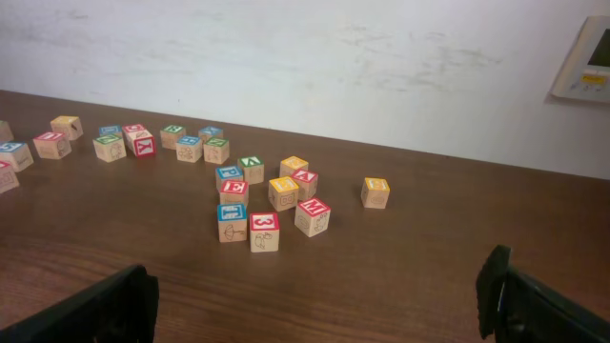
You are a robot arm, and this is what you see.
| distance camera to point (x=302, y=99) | 601 millimetres |
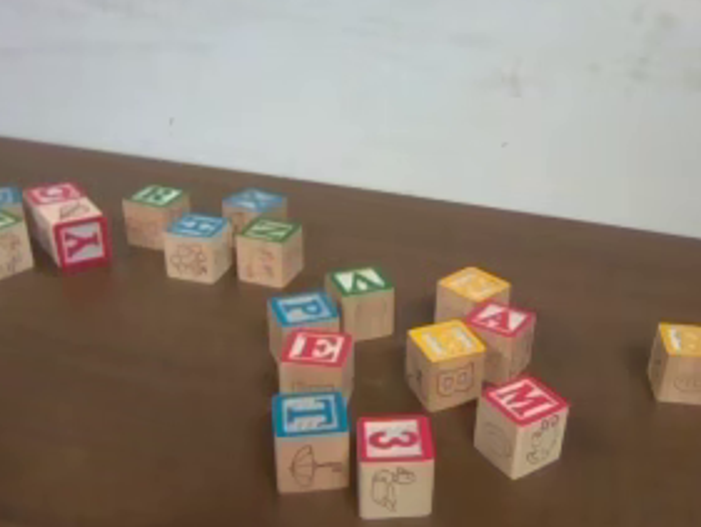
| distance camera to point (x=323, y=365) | 381 millimetres |
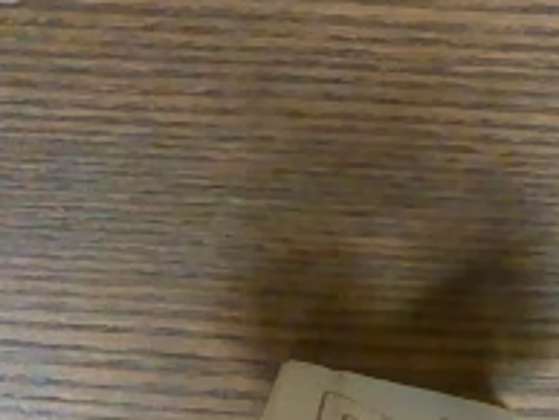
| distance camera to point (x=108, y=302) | 121 millimetres |
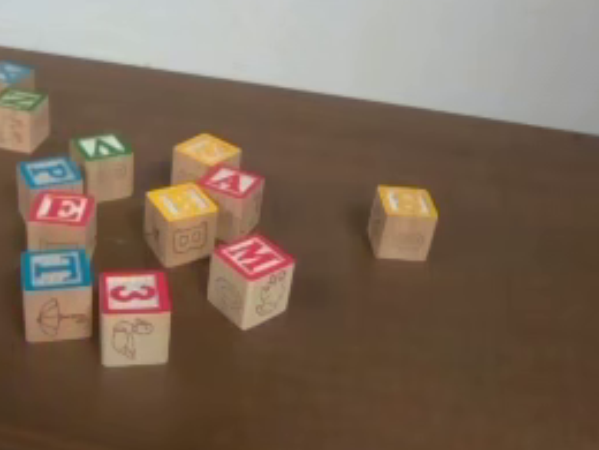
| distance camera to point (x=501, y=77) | 611 millimetres |
